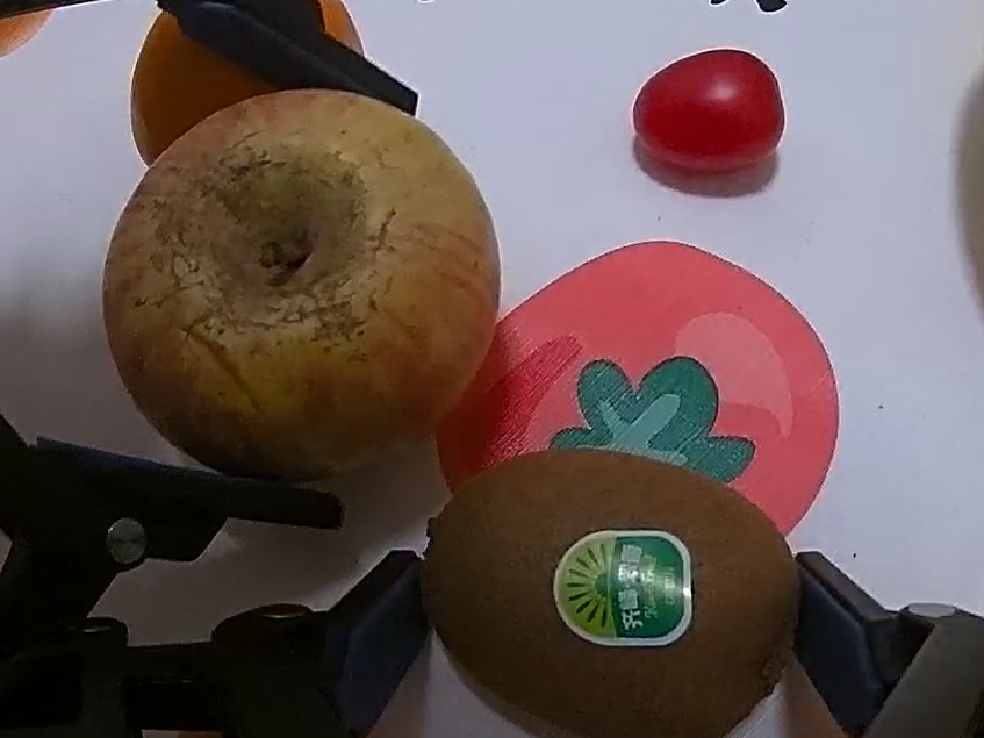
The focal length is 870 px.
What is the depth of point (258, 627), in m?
0.096
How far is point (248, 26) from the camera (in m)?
0.131
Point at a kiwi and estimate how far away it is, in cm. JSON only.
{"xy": [608, 609], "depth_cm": 11.5}
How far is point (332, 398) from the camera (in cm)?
12.7
